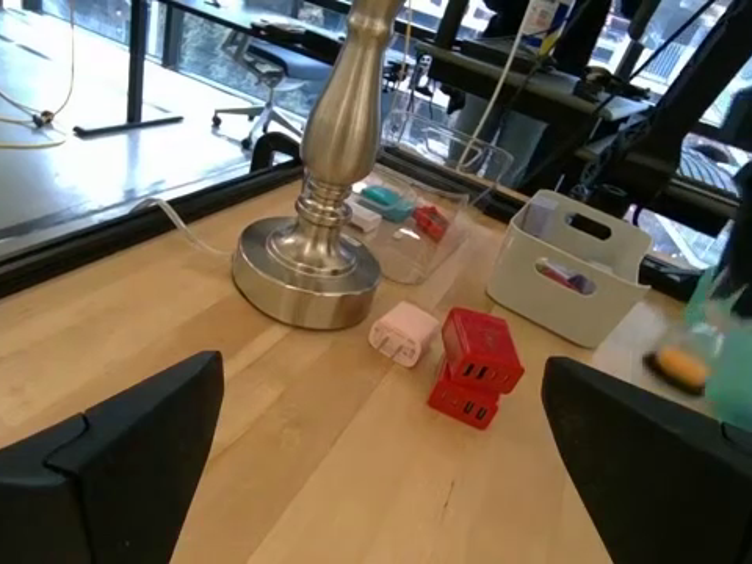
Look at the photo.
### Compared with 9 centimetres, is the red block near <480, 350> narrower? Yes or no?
yes

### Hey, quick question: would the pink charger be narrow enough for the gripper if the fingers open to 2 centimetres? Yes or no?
no

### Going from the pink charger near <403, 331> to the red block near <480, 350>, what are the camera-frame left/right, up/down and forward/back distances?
4.6 centimetres right, 0.9 centimetres down, 4.8 centimetres back

